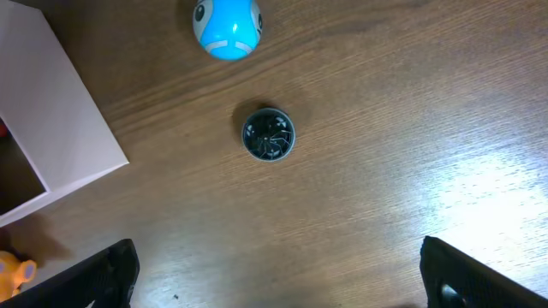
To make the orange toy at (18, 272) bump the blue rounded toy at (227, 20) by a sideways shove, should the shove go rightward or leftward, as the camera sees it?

Rightward.

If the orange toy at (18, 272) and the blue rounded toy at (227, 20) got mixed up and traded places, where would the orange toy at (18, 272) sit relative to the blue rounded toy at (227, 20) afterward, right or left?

Right.

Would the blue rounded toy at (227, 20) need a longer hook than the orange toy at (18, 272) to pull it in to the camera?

No.

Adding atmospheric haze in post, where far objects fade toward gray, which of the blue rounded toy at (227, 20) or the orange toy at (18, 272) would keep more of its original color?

The blue rounded toy.

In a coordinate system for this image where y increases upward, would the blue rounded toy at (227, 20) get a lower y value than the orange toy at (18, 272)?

No.

